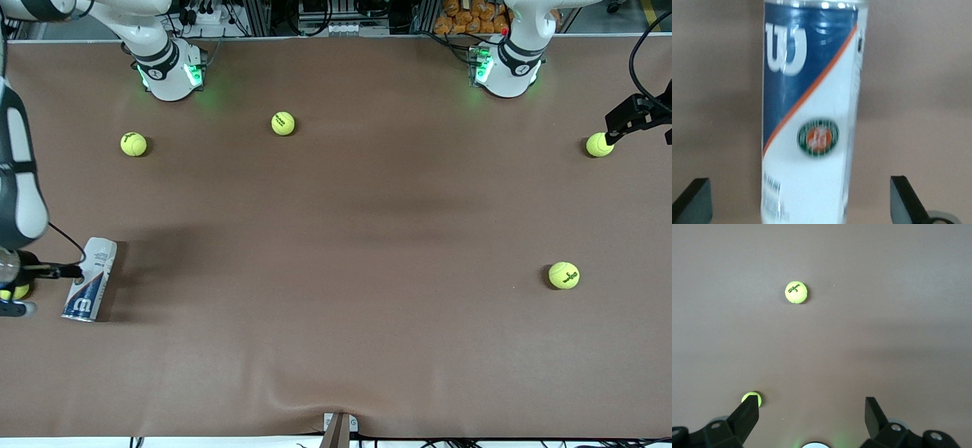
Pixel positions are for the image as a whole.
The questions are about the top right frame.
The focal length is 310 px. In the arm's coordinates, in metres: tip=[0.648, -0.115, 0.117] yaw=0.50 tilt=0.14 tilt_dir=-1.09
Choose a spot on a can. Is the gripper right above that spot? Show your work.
Can: at (807, 133)
Where the gripper would land: (805, 137)
Gap right in the image ≈ 0.002 m
Gap up in the image ≈ 0.004 m
Image right, in the arm's axes = (cos(yaw), sin(yaw)) = (cos(0.50), sin(0.50)) = (0.878, 0.479)
Image up, in the arm's axes = (-sin(yaw), cos(yaw)) = (-0.479, 0.878)
Move = gap right × image right + gap up × image up = 0.002 × (0.878, 0.479) + 0.004 × (-0.479, 0.878) = (0.000, 0.004) m
Target = tip + move = (0.648, -0.115) + (0.000, 0.004) = (0.648, -0.111) m
Distance to move = √(0.000² + 0.004²) = 0.004 m
Lined up (within 0.02 m)? 0.004 < 0.02, so yes
